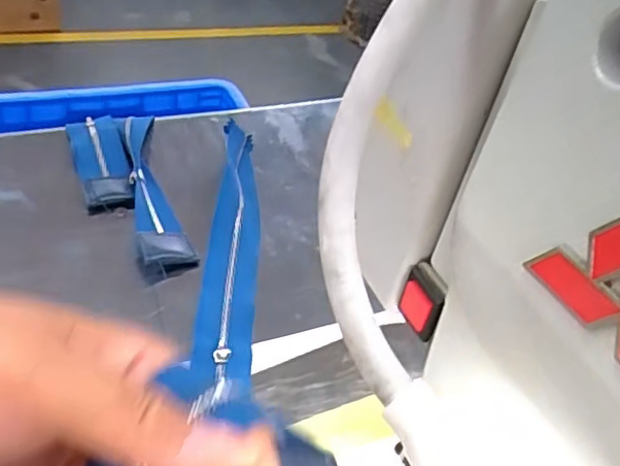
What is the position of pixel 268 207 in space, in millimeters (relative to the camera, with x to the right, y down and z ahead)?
(-29, -18, 447)

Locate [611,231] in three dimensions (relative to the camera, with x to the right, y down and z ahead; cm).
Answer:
(5.8, 0.0, 12.3)

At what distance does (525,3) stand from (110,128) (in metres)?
0.374

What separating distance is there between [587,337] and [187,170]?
368 millimetres

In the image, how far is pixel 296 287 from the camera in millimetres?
384

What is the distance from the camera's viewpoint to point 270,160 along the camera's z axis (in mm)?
489

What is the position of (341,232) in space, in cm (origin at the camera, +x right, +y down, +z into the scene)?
(0.7, 0.0, 13.7)

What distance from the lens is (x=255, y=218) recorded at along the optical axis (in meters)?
0.435

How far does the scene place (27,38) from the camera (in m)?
2.259

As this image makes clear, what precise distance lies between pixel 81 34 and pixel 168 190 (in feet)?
7.028

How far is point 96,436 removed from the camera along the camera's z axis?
15.1 cm

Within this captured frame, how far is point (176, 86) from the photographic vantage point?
0.909 meters

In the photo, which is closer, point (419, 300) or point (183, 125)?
point (419, 300)

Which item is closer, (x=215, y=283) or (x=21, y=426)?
(x=21, y=426)

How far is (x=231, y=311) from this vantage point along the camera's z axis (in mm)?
364

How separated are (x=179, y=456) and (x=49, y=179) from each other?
31.6 centimetres

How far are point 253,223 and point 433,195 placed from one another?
0.254m

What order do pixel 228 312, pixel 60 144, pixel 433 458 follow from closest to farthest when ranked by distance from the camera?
pixel 433 458, pixel 228 312, pixel 60 144

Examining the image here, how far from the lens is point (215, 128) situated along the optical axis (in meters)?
0.501

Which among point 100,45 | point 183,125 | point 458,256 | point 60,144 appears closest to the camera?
point 458,256

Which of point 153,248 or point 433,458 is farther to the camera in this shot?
point 153,248

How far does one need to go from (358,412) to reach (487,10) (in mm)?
228

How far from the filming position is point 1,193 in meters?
0.412
